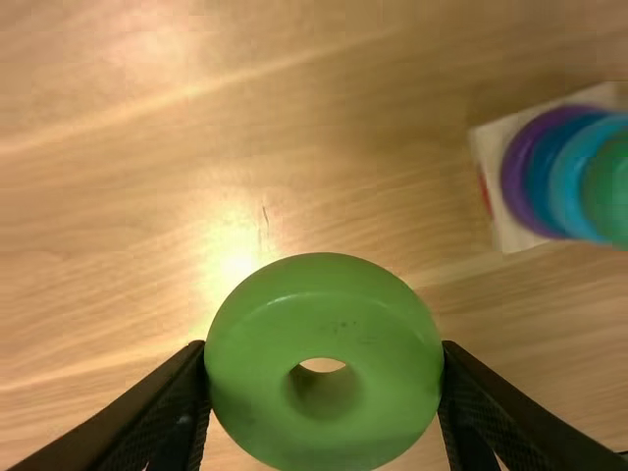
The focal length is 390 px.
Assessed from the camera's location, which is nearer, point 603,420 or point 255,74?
point 255,74

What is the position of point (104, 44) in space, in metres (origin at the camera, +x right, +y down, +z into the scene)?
(-0.132, -0.118, 0.236)

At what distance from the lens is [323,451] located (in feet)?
0.276

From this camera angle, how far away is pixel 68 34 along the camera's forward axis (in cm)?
23.5

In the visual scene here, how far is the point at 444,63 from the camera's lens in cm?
23.7

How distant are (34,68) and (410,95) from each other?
238mm

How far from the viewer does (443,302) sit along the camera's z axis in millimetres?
273

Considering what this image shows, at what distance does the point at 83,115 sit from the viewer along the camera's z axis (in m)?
0.246

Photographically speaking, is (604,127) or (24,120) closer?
(604,127)

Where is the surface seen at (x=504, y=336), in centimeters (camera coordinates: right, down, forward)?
(13.7, 7.5, 27.9)

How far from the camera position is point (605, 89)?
0.222 m

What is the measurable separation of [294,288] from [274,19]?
0.698ft

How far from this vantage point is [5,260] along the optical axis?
269 mm

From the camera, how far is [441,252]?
265mm

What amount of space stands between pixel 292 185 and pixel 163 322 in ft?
0.452

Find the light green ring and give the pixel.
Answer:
(324, 318)
